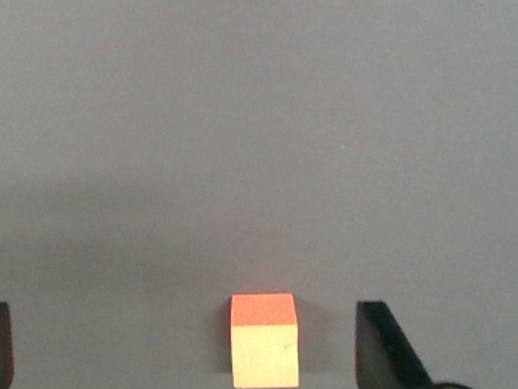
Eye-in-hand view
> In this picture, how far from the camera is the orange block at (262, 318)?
about 0.545 metres
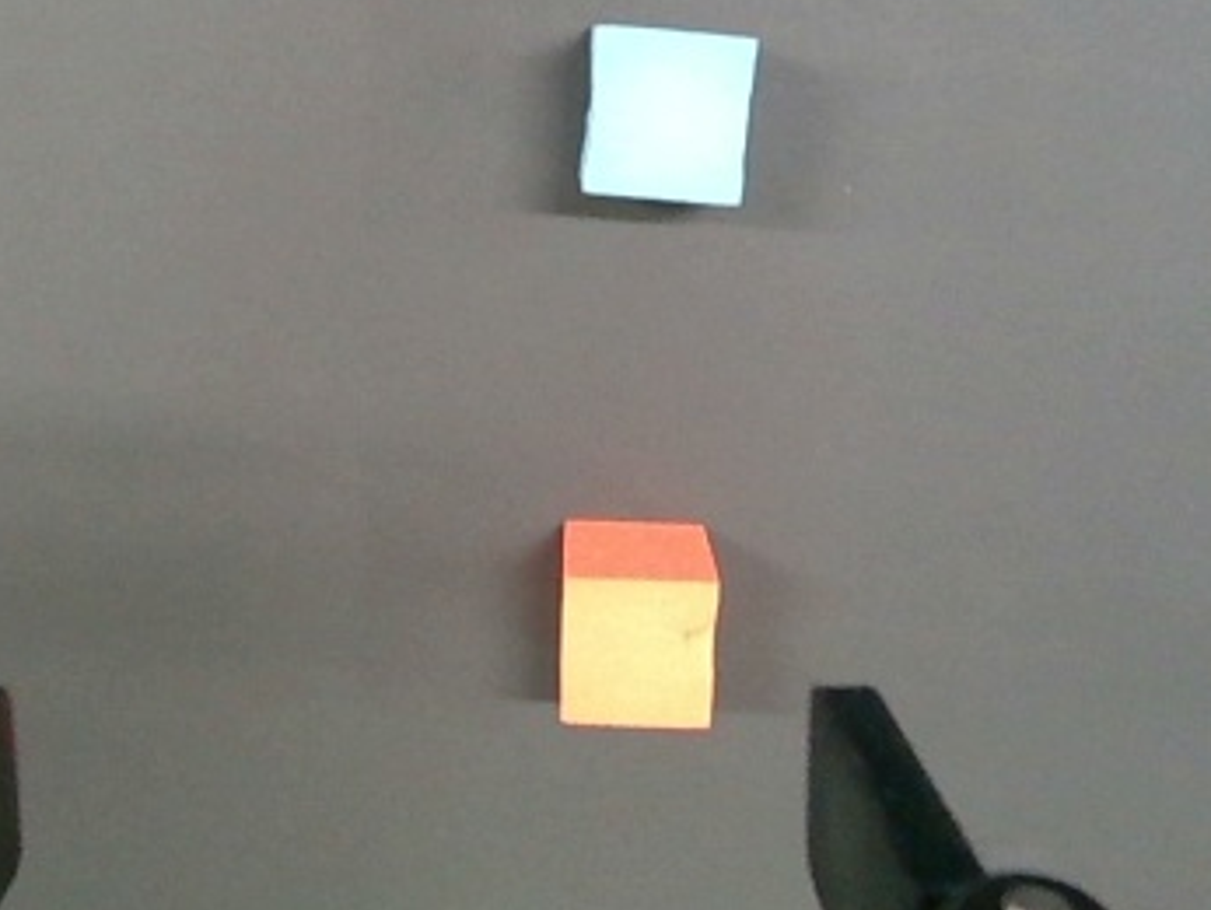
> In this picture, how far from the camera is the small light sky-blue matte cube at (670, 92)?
about 0.497 metres
